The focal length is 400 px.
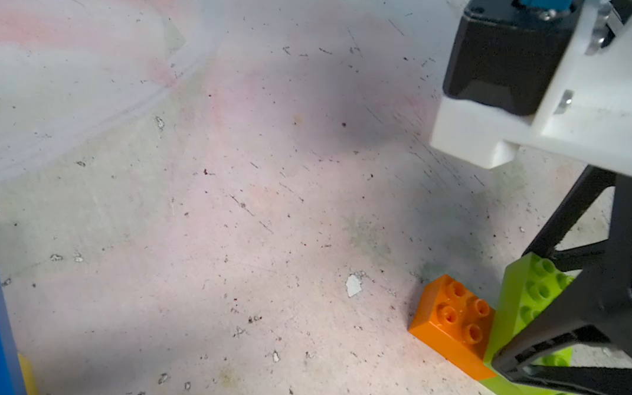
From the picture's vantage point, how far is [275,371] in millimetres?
179

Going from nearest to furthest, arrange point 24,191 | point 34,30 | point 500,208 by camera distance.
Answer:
1. point 24,191
2. point 34,30
3. point 500,208

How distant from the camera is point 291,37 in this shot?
0.29 metres

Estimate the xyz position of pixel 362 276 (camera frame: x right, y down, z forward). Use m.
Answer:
(0.025, 0.043, 0.222)

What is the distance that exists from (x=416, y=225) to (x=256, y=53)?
0.481 feet

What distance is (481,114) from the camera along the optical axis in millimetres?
139

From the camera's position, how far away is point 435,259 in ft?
0.81

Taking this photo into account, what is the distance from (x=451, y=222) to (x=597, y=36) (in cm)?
15.2

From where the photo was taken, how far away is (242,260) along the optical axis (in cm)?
20.0

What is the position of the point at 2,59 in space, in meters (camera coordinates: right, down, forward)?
(-0.161, -0.065, 0.205)

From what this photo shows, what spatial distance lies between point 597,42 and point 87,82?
22.2cm

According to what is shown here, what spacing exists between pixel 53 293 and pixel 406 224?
0.635ft

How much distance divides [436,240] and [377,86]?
11.4cm

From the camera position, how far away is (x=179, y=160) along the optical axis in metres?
0.21

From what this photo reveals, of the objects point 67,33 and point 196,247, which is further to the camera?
point 67,33

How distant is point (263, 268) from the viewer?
202 mm

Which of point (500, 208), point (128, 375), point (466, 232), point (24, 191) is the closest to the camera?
point (128, 375)

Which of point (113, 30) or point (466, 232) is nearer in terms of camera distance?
point (113, 30)

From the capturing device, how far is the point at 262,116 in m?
0.25

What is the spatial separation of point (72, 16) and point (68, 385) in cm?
19.2

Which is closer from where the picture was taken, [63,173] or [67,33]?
[63,173]

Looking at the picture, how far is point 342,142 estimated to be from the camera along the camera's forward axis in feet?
0.87

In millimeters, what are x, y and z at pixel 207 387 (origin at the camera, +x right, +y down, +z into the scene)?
(-49, 79, 165)
